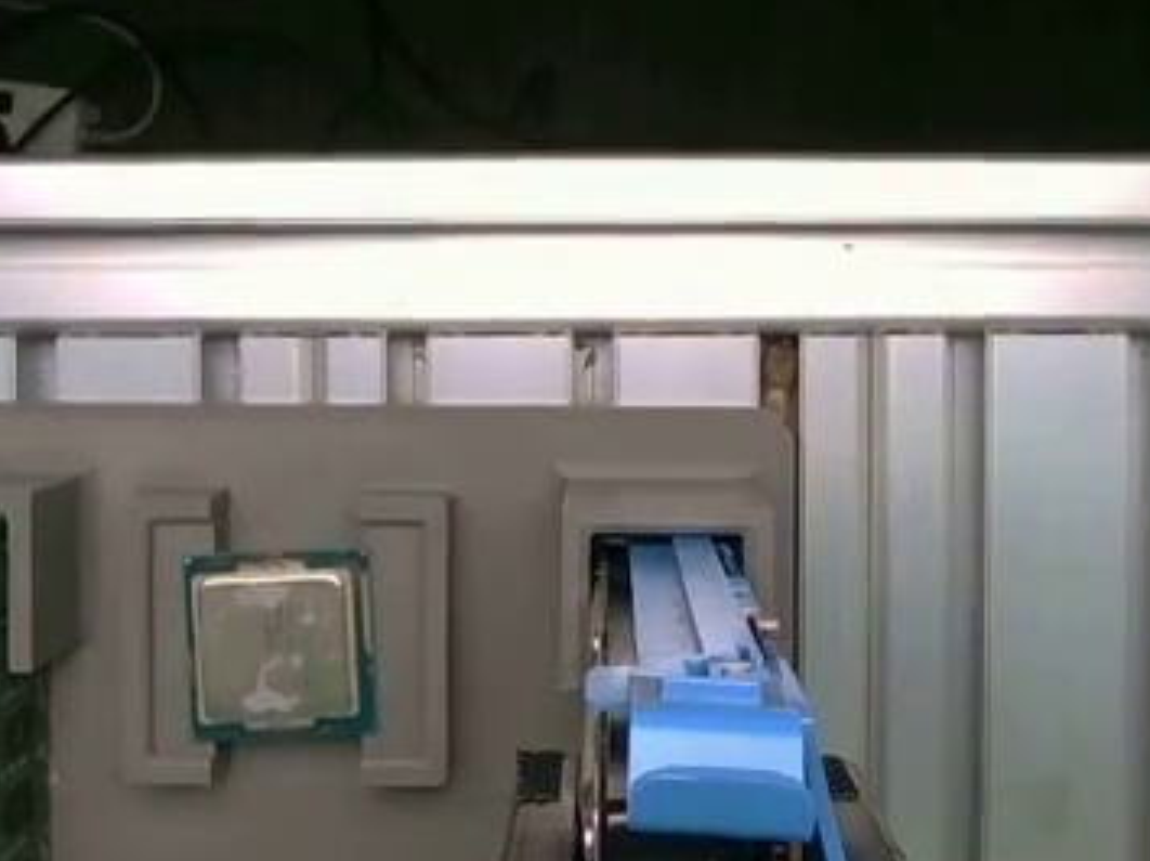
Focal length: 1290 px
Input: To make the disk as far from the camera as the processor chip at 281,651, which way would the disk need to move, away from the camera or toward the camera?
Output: away from the camera
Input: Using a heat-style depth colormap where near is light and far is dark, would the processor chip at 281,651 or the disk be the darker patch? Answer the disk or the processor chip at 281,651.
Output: the processor chip
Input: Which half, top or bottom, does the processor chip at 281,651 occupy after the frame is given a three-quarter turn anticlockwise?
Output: top
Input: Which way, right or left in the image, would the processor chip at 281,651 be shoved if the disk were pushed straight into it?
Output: left
